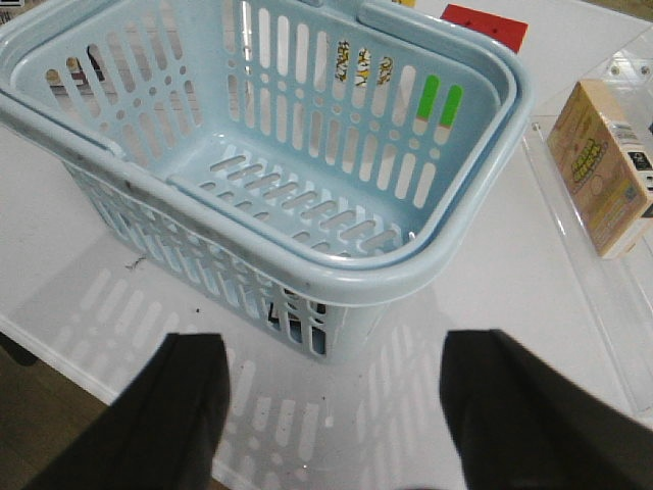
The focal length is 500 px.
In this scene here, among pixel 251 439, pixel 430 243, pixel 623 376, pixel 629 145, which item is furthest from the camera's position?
pixel 629 145

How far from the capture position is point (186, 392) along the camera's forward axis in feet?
0.294

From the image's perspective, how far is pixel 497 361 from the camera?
99mm

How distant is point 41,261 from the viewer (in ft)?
1.442

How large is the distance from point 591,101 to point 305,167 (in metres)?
0.274

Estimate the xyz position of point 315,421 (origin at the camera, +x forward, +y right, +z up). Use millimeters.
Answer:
(370, -6, -138)

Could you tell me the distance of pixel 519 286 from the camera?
1.471 feet

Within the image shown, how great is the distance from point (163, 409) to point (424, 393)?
333 millimetres

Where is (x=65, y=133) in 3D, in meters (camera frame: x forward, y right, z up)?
(0.275, -0.140, 0.054)

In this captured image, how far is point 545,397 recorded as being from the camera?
83mm

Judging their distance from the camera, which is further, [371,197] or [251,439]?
[371,197]

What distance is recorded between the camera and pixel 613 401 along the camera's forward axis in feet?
1.278

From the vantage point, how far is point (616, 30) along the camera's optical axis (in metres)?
0.701

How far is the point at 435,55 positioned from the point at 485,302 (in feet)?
0.692

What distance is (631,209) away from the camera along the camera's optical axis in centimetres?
41.7

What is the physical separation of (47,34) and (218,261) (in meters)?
0.190

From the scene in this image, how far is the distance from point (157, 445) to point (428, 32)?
338 mm

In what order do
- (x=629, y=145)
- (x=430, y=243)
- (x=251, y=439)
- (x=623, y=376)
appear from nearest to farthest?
(x=430, y=243) < (x=251, y=439) < (x=623, y=376) < (x=629, y=145)

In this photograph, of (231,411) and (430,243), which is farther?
(231,411)

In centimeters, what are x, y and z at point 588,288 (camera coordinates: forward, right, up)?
(45.0, 23.5, -4.9)

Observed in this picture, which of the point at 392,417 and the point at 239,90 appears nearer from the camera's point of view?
the point at 392,417

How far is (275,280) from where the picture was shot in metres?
0.244

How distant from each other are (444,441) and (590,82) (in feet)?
1.183
